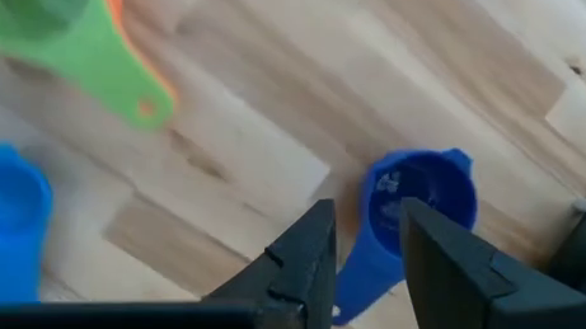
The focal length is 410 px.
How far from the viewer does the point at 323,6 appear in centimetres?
28.6

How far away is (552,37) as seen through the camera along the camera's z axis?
30.0 cm

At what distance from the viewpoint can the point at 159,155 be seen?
293 millimetres

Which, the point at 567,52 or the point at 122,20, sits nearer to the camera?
the point at 122,20

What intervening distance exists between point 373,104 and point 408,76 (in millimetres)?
34

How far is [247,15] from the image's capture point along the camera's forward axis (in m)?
0.284

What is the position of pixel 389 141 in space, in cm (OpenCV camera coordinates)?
(7.3, -1.7, 30.2)

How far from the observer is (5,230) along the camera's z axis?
276 mm

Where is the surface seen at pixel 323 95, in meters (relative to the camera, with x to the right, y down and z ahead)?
(0.023, -0.050, 0.295)

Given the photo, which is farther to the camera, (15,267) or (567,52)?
(567,52)

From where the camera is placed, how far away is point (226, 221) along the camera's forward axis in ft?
0.991

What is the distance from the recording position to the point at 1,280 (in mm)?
277

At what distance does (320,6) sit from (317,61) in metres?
0.038

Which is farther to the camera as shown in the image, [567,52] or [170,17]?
[567,52]

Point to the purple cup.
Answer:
(421,193)

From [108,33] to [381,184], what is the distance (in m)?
0.180

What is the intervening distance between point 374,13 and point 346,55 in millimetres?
37

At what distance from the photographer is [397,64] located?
0.295 m
